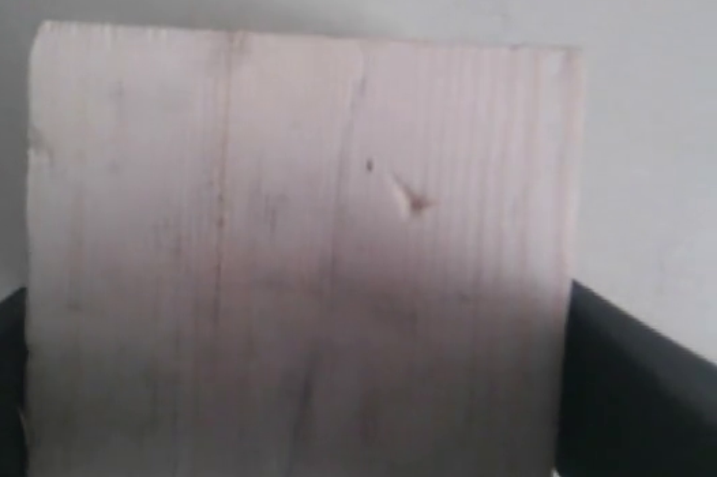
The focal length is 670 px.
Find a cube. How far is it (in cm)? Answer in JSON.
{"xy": [301, 262], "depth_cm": 9.5}
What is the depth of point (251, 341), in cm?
9.6
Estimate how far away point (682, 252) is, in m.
0.170
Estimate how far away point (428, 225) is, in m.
0.094
